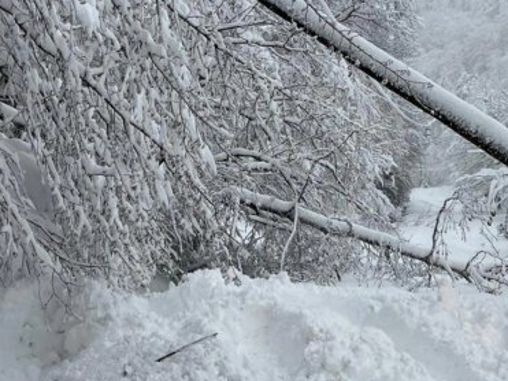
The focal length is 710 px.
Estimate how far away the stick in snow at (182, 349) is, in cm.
372.3
